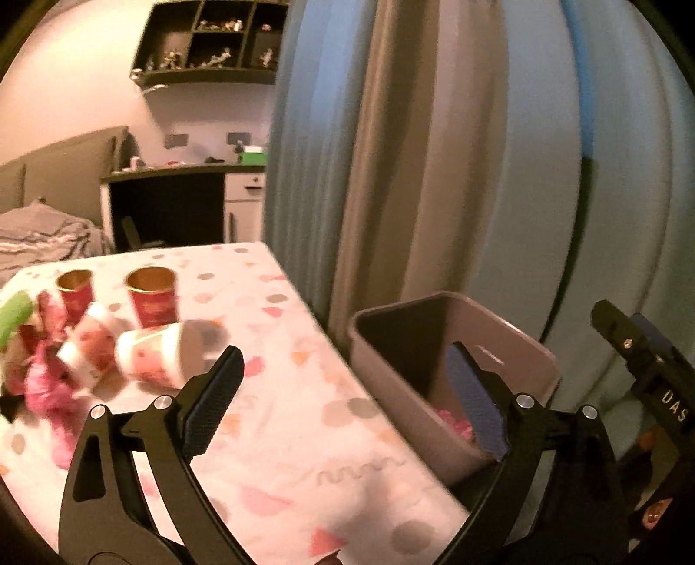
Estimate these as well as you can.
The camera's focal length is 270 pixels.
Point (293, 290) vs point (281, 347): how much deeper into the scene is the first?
13.2 cm
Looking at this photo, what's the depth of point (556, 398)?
23.1 cm
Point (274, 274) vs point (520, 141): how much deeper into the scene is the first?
21.1 cm
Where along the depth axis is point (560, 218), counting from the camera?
24.9 cm
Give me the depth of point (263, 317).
35.6 cm
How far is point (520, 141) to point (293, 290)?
42.3 cm
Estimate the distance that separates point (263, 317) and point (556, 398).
41.9 cm
